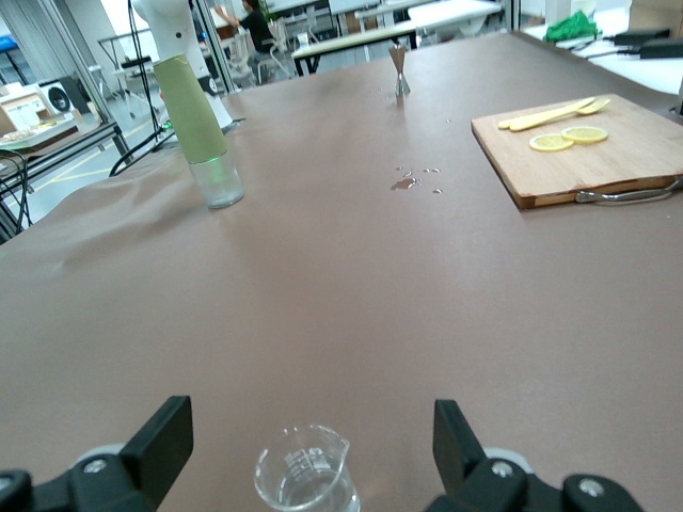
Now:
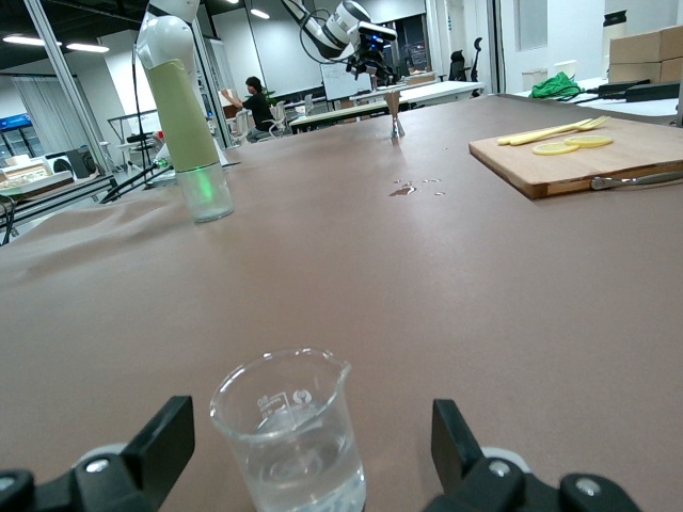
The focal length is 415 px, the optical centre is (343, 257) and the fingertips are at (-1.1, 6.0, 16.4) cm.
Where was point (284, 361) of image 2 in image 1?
[301, 433]
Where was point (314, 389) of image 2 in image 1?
[324, 449]
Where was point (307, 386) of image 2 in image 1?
[319, 446]
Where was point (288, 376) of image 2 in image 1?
[305, 443]
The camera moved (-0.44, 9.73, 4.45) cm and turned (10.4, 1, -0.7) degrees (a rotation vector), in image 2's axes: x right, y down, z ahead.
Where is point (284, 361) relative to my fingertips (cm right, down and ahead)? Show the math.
Match in image 1: (301, 433)
Lens distortion: small
Without the rotation = (301, 433) rotated by (-10.4, -1, 0.7) degrees = (286, 530)
Disparity in y = 530 - 361 = 169 px
Pixels from centre = 530 - 257 = 273 px
Depth = (focal length · move down - pixels from centre · move ahead) / disparity = (415 · 9.73 - 273 · 4.45) / 169 = (4037.95 - 1214.85) / 169 = 2823.1 / 169 = 16.7 cm
Right of the camera = (x - centre x) · depth / focal length = (284 - 343) · 16.7 / 415 = -2.4 cm
Down from the camera = (y - centre y) · depth / focal length = (361 - 257) · 16.7 / 415 = 4.2 cm
From the fingertips = (right, down, depth) - fingertips = (-2.4, 4.2, 16.7) - (-1.1, 6.0, 16.4) = (-1.3, -1.8, 0.3) cm
Between the fingers? maybe
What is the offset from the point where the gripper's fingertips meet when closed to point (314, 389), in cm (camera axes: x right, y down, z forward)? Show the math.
Match in image 1: (324, 449)
Lens distortion: small
Without the rotation = (324, 449) rotated by (-10.4, -1, 0.7) degrees = (311, 550)
Disparity in y = 550 - 389 = 161 px
Pixels from centre = 550 - 257 = 293 px
Depth = (focal length · move down - pixels from centre · move ahead) / disparity = (415 · 9.73 - 293 · 4.45) / 161 = (4037.95 - 1303.85) / 161 = 2734.1 / 161 = 17.0 cm
Right of the camera = (x - centre x) · depth / focal length = (314 - 343) · 17.0 / 415 = -1.2 cm
Down from the camera = (y - centre y) · depth / focal length = (389 - 257) · 17.0 / 415 = 5.4 cm
From the fingertips = (right, down, depth) - fingertips = (-1.2, 5.4, 17.0) - (-1.1, 6.0, 16.4) = (-0.1, -0.6, 0.6) cm
Between the fingers? maybe
